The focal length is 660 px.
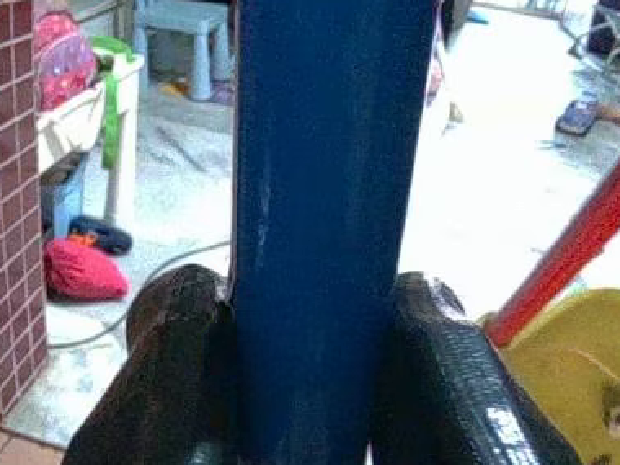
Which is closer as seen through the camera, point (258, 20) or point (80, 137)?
point (258, 20)

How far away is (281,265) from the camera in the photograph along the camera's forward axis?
7.5 centimetres

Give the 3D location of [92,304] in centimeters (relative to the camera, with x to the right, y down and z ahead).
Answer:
(-42.5, 14.1, 125.6)

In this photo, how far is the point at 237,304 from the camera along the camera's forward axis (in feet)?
0.264

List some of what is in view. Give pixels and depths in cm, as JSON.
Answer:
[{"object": "dustpan", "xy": [604, 420], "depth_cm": 59.5}, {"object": "blue broom handle", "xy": [322, 124], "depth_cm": 6.8}]

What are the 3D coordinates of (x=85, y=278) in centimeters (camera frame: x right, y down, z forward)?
(-42.8, 8.8, 122.9)

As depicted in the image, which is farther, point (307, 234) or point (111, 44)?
point (111, 44)

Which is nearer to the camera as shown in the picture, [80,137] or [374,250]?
[374,250]

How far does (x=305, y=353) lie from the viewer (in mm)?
79

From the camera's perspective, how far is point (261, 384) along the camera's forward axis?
8.2 cm

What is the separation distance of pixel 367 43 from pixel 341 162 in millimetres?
12

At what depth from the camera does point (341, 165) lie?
0.070 m

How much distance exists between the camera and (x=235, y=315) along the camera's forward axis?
0.267 feet

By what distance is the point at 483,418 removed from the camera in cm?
6.6

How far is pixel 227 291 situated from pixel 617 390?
1.947 ft

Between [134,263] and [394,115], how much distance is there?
4.507ft

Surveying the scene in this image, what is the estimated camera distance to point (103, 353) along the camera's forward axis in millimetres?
1147

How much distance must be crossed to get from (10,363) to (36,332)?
81 millimetres
